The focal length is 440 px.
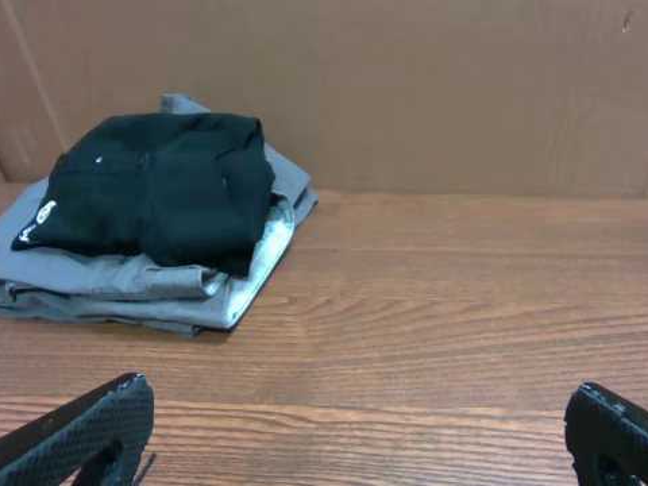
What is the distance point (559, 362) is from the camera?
1.055 ft

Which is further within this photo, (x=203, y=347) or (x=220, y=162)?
(x=220, y=162)

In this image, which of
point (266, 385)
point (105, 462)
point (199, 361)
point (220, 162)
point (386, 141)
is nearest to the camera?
point (105, 462)

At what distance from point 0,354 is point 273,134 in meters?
0.37

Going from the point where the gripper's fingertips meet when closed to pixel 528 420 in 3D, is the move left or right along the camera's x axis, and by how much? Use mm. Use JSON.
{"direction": "right", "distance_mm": 128}

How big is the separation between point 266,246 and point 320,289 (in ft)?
0.23

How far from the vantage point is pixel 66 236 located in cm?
38.6

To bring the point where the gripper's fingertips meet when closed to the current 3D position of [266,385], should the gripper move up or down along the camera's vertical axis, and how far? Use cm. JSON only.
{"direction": "down", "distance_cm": 6.8}

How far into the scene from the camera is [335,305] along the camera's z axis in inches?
15.51

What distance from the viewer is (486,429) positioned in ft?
0.90

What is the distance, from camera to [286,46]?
0.53 metres

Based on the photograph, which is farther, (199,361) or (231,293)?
(231,293)

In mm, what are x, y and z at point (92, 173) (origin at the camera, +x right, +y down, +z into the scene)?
(-207, -63, 412)

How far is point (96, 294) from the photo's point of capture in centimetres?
36.0

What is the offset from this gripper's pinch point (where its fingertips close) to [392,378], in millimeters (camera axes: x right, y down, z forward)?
(43, 65, 223)

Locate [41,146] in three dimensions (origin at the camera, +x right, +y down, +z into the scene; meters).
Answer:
(-0.390, -0.134, 0.640)

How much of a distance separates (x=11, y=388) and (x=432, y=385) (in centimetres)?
29.8

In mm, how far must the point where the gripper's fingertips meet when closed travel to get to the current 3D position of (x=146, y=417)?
46

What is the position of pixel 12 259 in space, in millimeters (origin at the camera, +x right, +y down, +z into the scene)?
(-260, 14, 390)

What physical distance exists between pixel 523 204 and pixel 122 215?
1.556 feet

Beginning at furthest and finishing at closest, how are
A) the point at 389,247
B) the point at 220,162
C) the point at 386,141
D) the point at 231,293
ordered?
the point at 386,141
the point at 389,247
the point at 220,162
the point at 231,293

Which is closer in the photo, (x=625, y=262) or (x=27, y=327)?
(x=27, y=327)

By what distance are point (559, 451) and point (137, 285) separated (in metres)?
0.32

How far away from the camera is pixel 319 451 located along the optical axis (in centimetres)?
26.9

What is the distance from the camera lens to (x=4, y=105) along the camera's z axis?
61.3 cm

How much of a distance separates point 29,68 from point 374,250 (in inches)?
19.37

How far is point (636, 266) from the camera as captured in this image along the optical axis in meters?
0.43
